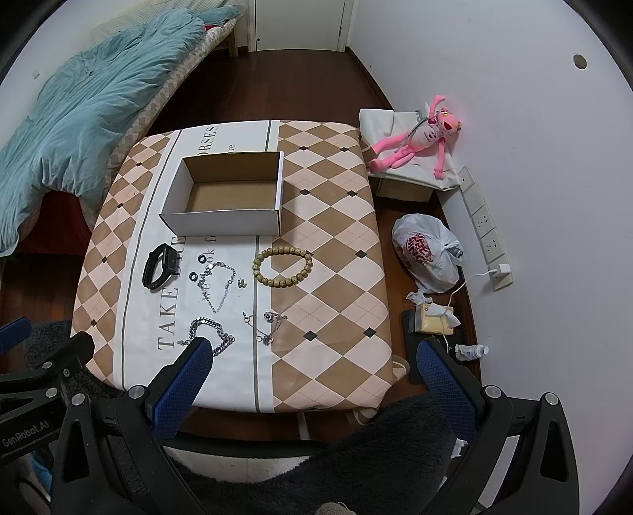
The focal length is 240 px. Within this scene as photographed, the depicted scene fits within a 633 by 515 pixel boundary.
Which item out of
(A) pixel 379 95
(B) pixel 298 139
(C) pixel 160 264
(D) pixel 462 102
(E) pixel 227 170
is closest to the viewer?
(C) pixel 160 264

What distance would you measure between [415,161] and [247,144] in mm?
673

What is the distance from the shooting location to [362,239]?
38.7 cm

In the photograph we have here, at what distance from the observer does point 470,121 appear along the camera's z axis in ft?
1.964

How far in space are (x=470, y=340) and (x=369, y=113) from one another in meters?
1.011

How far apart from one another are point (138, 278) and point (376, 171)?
0.753 metres

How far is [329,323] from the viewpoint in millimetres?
335

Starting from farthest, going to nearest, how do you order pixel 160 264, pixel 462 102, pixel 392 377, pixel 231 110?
1. pixel 231 110
2. pixel 462 102
3. pixel 160 264
4. pixel 392 377

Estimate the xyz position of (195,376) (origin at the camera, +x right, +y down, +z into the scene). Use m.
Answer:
(-0.051, 0.045, 0.088)

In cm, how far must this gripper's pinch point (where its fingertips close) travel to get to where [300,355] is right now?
20.3

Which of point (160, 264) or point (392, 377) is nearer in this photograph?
point (392, 377)

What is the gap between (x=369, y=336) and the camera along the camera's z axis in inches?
13.05

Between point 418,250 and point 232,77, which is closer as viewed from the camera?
point 418,250

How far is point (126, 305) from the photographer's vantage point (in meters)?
0.311

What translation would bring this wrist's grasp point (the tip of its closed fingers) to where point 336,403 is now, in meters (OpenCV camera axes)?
(0.028, 0.144, 0.166)

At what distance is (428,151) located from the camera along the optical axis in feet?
2.663

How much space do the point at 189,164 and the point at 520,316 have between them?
88.7cm

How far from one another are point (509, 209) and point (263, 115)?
126.6 cm

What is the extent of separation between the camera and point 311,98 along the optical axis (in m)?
1.261

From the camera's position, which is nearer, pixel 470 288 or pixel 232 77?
pixel 470 288

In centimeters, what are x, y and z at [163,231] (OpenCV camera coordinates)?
(-26.3, -6.6, 36.4)

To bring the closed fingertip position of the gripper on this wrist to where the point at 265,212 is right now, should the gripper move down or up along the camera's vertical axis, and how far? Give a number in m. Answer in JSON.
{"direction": "up", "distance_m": 0.113}

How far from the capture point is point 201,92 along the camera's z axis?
125.6 cm

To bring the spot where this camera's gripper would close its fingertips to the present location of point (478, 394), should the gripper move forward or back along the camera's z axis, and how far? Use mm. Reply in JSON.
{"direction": "back", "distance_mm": 67}

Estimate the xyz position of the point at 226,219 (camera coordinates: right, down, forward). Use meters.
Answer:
(-0.124, -0.071, 0.324)

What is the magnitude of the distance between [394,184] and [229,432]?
1024 millimetres

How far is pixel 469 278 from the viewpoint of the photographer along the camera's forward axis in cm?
75.7
